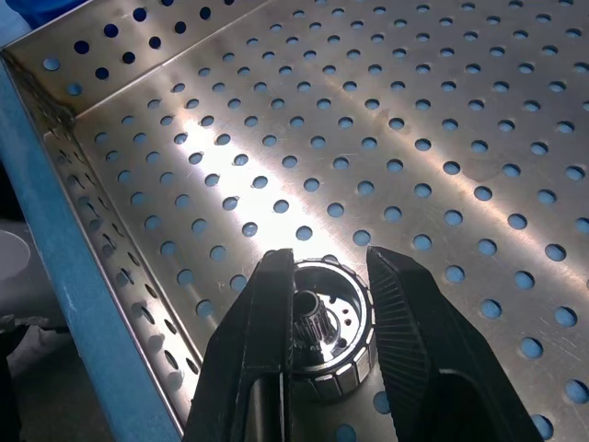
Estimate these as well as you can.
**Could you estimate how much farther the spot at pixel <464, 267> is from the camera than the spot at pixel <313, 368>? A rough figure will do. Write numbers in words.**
forty-five millimetres

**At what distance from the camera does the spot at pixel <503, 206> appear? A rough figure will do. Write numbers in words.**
one hundred seventy-five millimetres

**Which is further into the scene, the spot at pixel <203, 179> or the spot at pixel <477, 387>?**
the spot at pixel <203, 179>

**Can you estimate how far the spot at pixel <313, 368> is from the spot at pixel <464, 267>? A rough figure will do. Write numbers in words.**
eighty-nine millimetres

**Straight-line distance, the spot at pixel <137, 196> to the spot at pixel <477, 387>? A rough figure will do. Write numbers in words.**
one hundred eighty-six millimetres

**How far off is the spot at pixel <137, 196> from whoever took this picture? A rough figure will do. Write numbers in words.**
one hundred ninety-nine millimetres

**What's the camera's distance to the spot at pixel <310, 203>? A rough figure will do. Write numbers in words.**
one hundred eighty-eight millimetres

